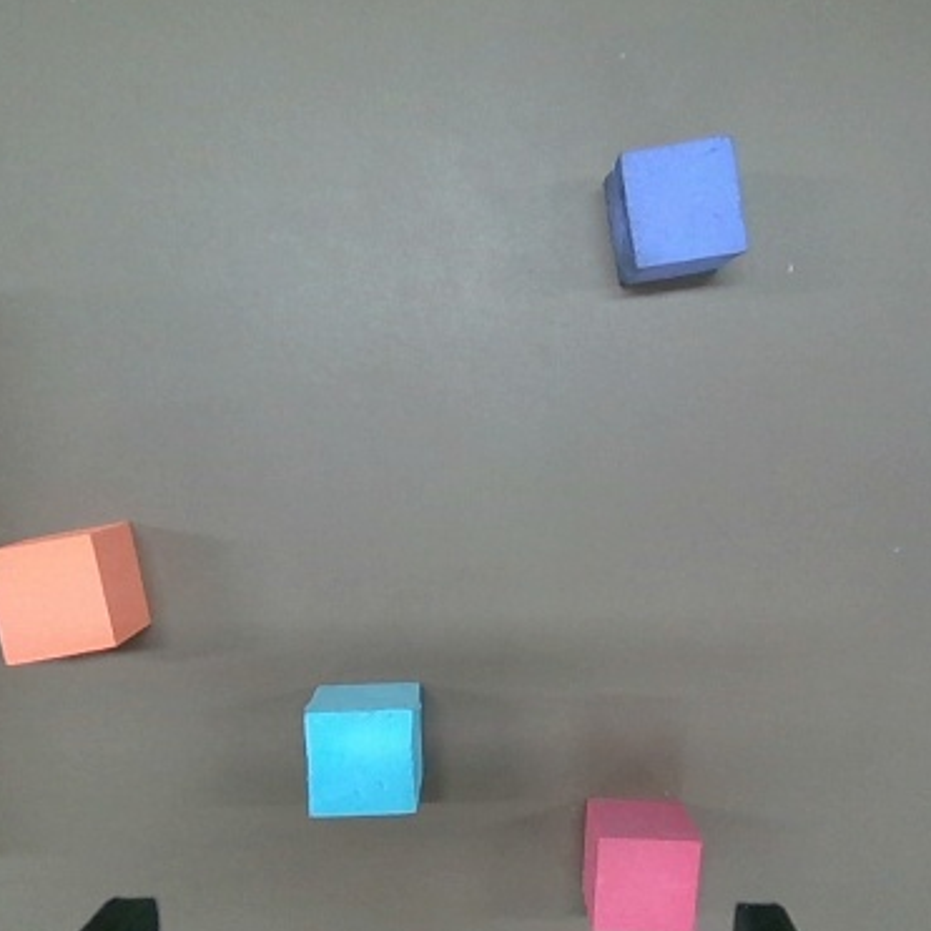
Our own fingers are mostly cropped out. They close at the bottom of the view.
The vertical component of the resting blue cube at x=673, y=202's offset from the gripper axis, in the wrist image, is 21 cm up.
The distance from the fingertips to the sky-blue block at x=362, y=728 is 37 cm.
Looking down the gripper's axis, the fingertips are behind the red block at x=641, y=846 by 37 cm.
